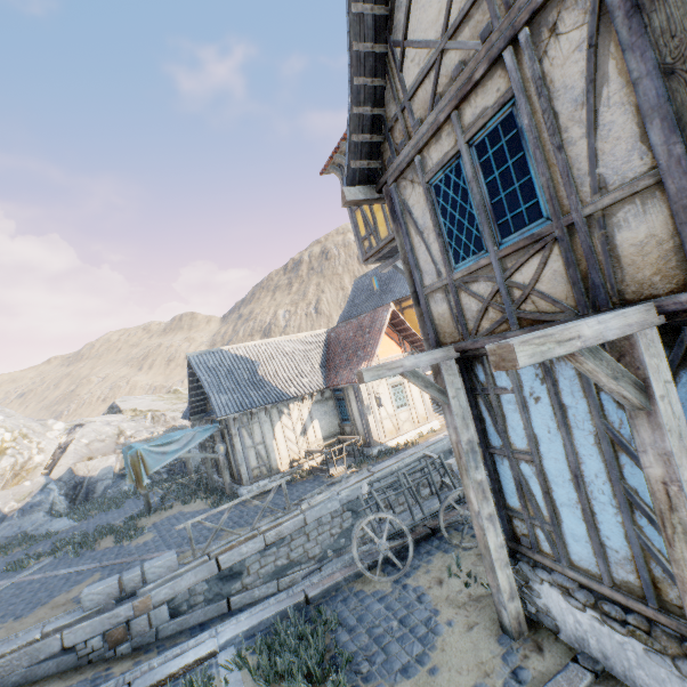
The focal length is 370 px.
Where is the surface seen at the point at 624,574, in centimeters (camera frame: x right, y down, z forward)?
(299, 245, 391)

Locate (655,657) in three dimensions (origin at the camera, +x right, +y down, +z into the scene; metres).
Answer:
(3.17, 3.19, 3.74)

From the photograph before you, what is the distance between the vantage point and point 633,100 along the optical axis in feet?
9.12

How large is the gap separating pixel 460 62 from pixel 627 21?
1872 millimetres

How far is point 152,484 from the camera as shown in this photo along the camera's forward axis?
69.0 ft

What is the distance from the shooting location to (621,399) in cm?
290

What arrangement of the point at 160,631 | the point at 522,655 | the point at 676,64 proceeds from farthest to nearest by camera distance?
1. the point at 160,631
2. the point at 522,655
3. the point at 676,64

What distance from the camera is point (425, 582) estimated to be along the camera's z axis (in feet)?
22.1

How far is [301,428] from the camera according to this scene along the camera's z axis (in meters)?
16.8

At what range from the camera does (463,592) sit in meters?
6.22

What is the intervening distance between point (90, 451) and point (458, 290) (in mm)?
28235

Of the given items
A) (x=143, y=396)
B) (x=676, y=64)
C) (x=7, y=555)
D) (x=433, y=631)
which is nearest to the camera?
(x=676, y=64)

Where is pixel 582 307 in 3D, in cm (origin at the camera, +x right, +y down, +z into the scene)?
(226, -34, 345)

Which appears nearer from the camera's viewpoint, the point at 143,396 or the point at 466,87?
the point at 466,87

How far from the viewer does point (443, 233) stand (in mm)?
5081

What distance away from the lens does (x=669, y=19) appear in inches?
98.4

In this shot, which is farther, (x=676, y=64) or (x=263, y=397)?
(x=263, y=397)

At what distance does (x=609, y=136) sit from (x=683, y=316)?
5.10 ft

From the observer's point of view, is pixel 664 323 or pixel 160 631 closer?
pixel 664 323

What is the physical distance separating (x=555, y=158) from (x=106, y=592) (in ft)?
39.4

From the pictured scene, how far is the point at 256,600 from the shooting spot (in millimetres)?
10235

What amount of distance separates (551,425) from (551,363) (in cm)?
77

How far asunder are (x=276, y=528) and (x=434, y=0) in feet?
39.7
